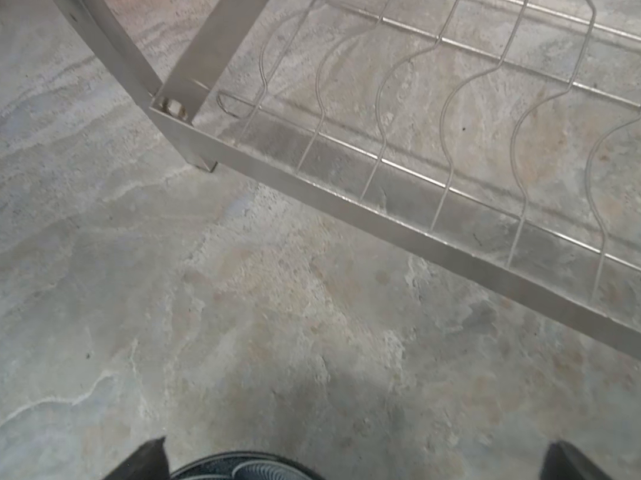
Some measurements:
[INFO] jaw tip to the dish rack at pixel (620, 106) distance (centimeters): 26.6
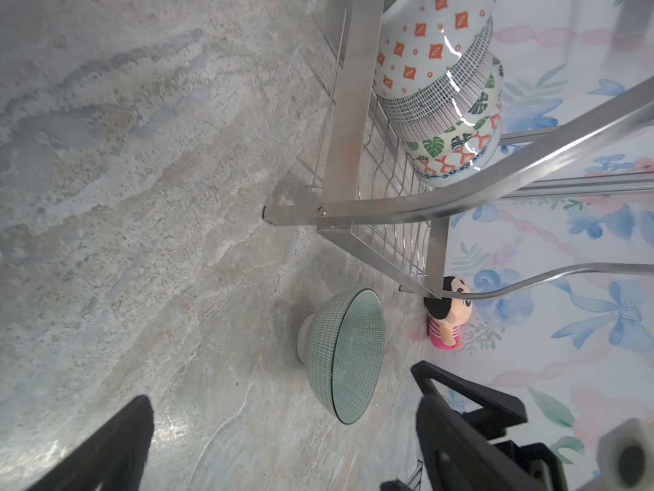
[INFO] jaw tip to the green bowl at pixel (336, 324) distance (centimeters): 12.8
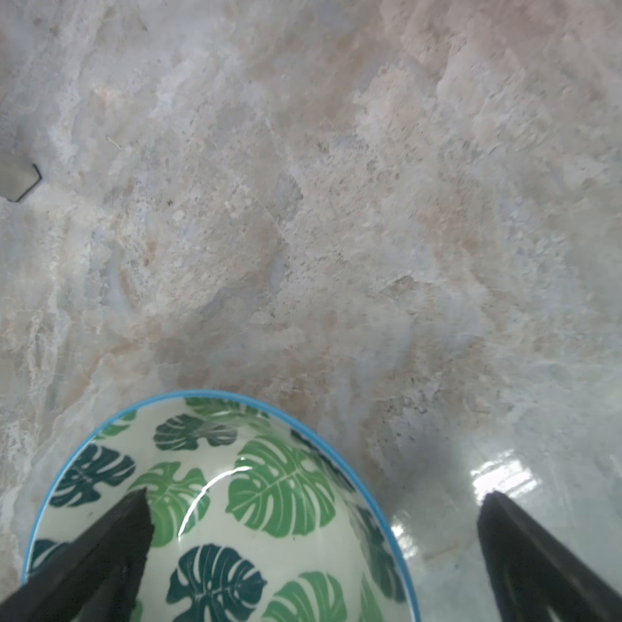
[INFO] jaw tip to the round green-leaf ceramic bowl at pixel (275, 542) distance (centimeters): 6.3
